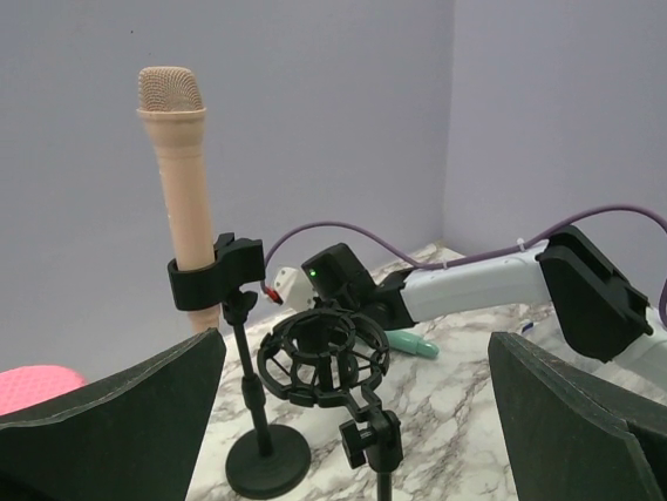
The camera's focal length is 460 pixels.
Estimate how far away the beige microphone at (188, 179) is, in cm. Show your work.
True size ≈ 16.3 cm
Edges: (160, 67), (210, 264)
Apparent size = sqrt((210 - 160)^2 + (264 - 67)^2) = 203 px
Depth = focal length * true size / apparent size = 460 * 16.3 / 203 = 36.9 cm
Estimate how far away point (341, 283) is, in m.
0.625
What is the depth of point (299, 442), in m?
0.617
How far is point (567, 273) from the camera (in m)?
0.456
